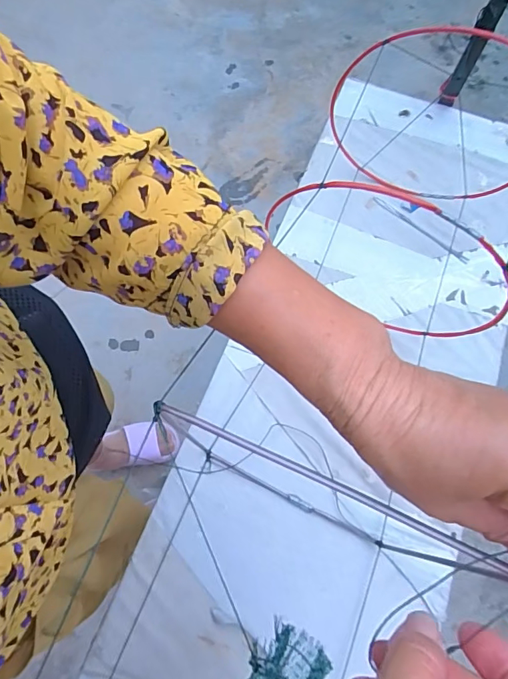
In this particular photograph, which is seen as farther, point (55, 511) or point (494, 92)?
point (494, 92)

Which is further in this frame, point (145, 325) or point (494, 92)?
point (494, 92)

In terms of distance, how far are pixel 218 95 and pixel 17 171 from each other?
5.087 feet

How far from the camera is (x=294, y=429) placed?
1.657 feet

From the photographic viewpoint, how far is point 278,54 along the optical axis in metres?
1.544

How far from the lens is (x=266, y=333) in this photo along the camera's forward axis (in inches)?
7.79

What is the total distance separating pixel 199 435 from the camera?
507 mm

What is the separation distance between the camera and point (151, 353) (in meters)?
1.224

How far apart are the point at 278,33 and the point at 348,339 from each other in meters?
1.781

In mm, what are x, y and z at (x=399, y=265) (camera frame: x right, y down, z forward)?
(181, -94, 564)

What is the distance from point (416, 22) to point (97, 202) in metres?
1.993

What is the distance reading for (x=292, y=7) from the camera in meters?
1.598

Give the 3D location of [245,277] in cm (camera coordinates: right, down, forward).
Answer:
(-0.4, -2.7, 19.2)

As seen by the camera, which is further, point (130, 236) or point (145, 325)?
point (145, 325)

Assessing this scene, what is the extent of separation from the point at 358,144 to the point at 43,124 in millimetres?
546

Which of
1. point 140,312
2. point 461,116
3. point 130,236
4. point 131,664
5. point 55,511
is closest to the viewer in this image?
point 130,236

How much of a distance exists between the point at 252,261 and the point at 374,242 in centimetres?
42.3

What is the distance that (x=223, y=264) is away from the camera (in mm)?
189

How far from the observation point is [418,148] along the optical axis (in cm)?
61.6

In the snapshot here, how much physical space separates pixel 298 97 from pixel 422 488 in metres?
1.611

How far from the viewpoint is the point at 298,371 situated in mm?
201

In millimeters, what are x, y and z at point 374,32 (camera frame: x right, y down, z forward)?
(461, -1173, 1643)

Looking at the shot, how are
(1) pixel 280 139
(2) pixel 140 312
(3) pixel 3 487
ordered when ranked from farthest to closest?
(1) pixel 280 139, (2) pixel 140 312, (3) pixel 3 487
